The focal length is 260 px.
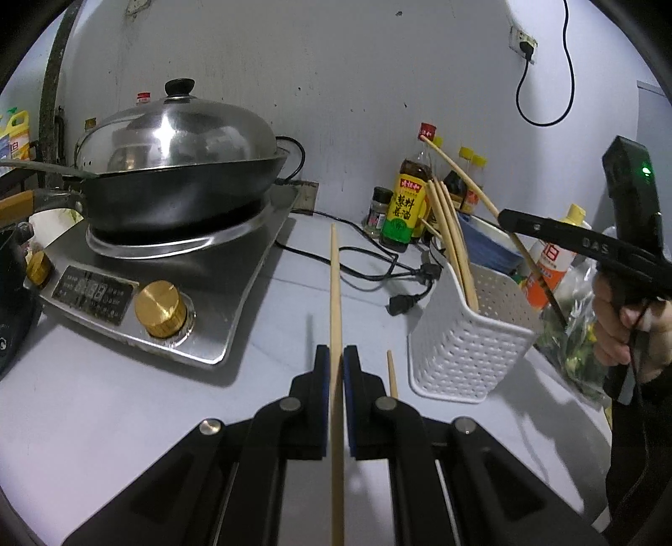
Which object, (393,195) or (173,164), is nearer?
(173,164)

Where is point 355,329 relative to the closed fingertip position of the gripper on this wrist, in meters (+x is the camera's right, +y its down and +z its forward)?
(0.027, 0.017, 0.177)

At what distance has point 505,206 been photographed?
55.8cm

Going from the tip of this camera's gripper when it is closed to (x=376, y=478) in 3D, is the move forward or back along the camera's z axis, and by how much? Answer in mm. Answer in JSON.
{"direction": "forward", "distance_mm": 35}

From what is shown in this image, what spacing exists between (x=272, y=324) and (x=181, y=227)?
5.80 inches

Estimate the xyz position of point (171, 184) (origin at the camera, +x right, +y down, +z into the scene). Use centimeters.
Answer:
(-13.5, -8.6, 17.3)

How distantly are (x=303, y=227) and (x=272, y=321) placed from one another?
27.8 cm

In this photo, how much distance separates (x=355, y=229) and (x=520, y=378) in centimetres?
43.7

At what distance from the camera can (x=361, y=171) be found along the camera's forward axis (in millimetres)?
534

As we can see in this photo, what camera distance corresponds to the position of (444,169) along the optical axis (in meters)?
0.498

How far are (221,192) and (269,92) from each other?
0.380 m

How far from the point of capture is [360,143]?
49.5 centimetres

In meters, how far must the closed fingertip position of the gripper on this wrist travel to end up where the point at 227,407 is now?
0.133

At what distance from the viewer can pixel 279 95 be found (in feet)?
1.402

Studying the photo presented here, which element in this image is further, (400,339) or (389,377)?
(400,339)

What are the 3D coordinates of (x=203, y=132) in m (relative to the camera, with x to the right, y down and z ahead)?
(-0.130, -0.155, 0.201)

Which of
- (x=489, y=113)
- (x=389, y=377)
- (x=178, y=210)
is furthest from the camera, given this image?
(x=489, y=113)

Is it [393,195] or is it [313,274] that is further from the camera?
[393,195]

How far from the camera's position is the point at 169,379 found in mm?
198

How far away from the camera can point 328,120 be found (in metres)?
0.465

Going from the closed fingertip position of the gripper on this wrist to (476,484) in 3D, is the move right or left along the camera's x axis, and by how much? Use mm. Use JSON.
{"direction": "right", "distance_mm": 35}

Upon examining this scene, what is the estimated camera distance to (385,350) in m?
0.288

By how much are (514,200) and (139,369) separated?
0.834 m

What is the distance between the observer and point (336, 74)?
403 millimetres

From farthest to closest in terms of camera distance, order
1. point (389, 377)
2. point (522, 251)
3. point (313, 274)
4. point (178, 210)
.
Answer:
point (313, 274), point (389, 377), point (178, 210), point (522, 251)

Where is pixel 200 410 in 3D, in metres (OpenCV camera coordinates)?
(-0.115, 0.108, 0.184)

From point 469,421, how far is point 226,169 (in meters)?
0.243
